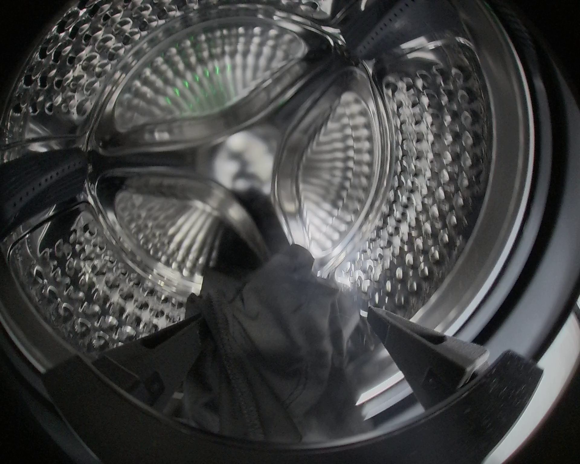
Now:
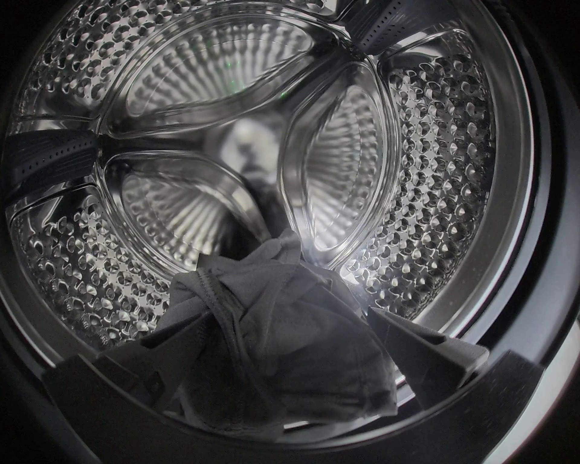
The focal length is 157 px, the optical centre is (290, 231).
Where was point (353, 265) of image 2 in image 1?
[347, 269]
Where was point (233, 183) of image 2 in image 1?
[226, 198]
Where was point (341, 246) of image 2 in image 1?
[335, 250]
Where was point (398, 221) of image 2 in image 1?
[391, 226]
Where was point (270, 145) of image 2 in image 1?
[264, 155]
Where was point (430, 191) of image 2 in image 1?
[422, 199]
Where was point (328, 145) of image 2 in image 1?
[322, 150]
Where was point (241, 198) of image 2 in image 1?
[234, 211]
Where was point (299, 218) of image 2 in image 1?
[293, 226]
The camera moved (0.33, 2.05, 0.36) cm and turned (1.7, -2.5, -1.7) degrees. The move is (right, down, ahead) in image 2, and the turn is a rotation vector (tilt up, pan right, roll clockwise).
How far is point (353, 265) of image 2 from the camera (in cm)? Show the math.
Match in image 1: (347, 269)
Lens distortion: small
Corrected for the turn = (347, 269) rotated by (-1.7, 2.5, 1.7) degrees = (354, 276)
Disparity in y = 276 - 265 = 11 px
Pixels from centre = 276 - 231 = 45 px
Depth = (focal length × move down - pixels from centre × move ahead) / disparity = (157 × 2.05 - 45 × 0.36) / 11 = (321.85 - 16.2) / 11 = 305.65 / 11 = 27.8 cm
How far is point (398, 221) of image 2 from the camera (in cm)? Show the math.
Match in image 1: (391, 226)
Lens distortion: too large to triangulate
Depth by eye ≈ 22.6 cm
